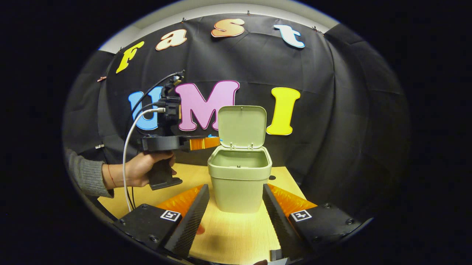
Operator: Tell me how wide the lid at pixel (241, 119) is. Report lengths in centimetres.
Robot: About 19.3 cm, judging by the image.
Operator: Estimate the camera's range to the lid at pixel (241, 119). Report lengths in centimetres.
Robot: I'd say 46.9 cm.
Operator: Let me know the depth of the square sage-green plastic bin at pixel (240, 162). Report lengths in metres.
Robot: Estimated at 0.564 m.
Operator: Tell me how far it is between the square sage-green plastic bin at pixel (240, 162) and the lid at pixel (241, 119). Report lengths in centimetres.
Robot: ~24.0 cm
